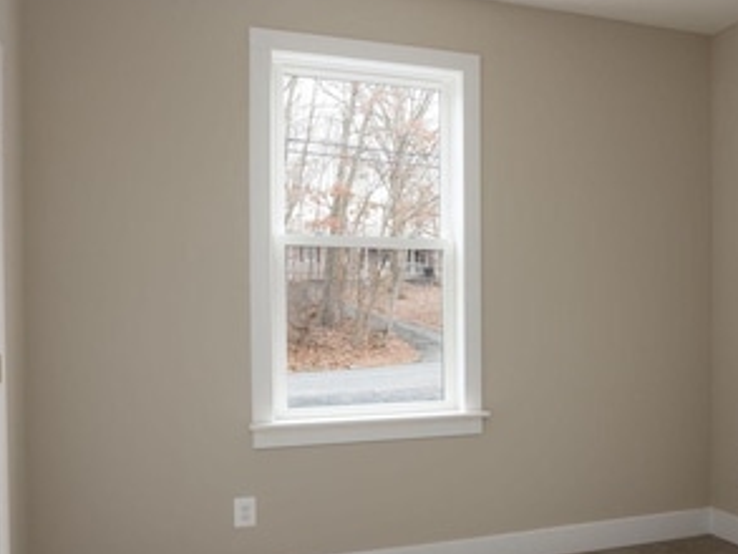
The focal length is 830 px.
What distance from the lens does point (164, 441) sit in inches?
140

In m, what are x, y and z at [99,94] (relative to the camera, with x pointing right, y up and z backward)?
(-1.02, 0.70, -3.55)

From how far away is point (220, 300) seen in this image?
11.9 feet

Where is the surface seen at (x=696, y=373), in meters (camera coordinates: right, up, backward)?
(1.74, -0.51, -4.16)

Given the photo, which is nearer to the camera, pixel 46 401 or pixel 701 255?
pixel 46 401

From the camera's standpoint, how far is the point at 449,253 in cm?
394

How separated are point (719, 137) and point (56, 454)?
3.44m

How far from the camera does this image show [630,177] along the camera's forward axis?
4117 millimetres

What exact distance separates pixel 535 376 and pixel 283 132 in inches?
63.8

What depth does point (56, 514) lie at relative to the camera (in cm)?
344

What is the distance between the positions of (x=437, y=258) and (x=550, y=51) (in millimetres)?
1159

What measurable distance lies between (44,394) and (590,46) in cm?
291

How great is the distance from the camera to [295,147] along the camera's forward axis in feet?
12.5

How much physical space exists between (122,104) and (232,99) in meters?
0.42

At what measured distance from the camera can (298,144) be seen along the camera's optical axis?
3814 mm

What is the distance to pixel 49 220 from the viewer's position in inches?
137

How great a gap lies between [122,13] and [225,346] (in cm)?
138

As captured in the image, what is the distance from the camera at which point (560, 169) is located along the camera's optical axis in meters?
4.03

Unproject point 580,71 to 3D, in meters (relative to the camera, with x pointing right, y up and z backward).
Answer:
(1.06, 1.02, -4.07)

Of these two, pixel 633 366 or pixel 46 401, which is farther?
pixel 633 366
